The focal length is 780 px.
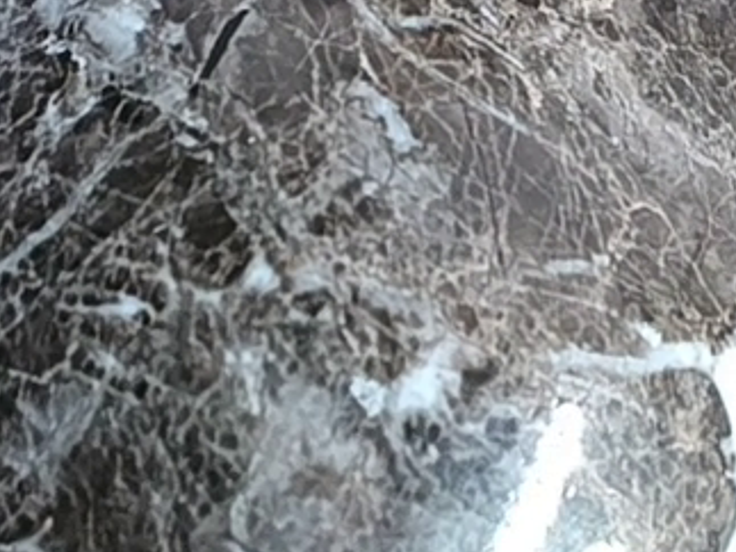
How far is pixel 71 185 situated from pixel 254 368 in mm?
41

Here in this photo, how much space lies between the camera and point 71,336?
109mm

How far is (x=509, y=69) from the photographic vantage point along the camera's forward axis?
14.7 cm

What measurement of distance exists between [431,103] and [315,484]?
0.229 ft

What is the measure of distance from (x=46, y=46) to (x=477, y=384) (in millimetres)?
92

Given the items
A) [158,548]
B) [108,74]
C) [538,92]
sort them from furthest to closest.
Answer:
[538,92] → [108,74] → [158,548]

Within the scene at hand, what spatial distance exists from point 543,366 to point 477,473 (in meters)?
0.02

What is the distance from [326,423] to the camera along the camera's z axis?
0.12 meters

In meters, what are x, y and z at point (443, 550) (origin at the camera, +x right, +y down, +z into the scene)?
(0.012, 0.042, 0.114)

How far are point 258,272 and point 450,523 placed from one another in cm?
4.9

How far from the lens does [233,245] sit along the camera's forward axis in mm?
120

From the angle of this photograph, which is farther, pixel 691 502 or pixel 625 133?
pixel 625 133

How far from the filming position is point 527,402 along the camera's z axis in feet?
0.41

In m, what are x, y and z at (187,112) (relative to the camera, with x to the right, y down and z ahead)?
(-0.029, -0.027, 0.125)

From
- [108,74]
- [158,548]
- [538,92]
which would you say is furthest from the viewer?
[538,92]

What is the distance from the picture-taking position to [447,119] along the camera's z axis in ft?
0.46

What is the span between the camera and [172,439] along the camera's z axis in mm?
108

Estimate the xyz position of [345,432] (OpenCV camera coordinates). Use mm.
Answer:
(-3, 23, 116)

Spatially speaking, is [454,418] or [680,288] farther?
[680,288]

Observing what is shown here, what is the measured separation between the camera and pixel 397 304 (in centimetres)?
12.5

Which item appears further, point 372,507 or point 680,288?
point 680,288

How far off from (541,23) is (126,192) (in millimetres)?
91

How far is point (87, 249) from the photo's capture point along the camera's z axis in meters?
0.11
